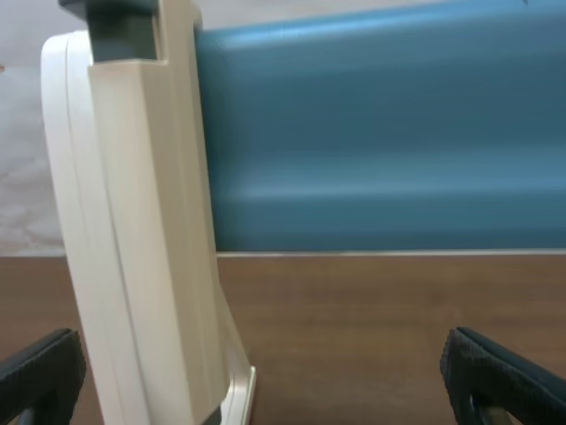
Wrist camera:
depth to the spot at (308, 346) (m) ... 0.36
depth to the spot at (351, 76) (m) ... 0.13
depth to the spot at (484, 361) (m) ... 0.08
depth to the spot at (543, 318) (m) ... 0.36
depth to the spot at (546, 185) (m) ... 0.12
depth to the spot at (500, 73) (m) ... 0.12
